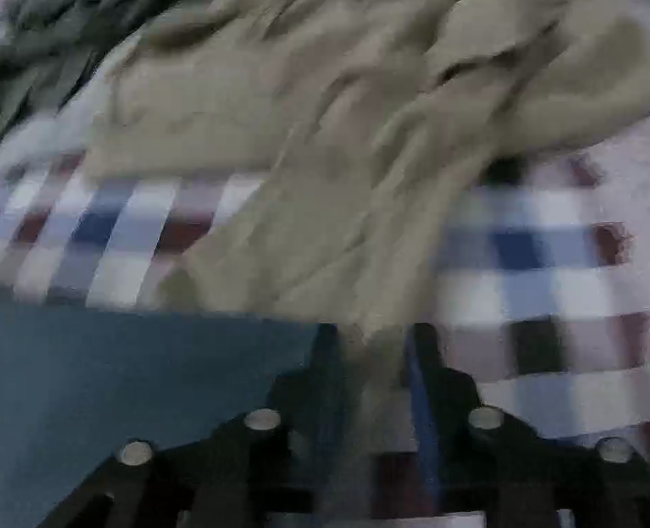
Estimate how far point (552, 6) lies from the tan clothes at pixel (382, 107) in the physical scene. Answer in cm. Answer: That's roughly 21 centimetres.
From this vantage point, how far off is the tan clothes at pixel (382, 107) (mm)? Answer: Depth: 182 millimetres.
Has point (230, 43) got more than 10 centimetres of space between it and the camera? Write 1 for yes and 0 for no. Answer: 1
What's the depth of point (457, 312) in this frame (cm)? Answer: Estimated at 16 centimetres.
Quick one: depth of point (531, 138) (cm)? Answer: I'd estimate 19 centimetres.
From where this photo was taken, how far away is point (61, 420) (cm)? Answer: Estimated at 11 centimetres.
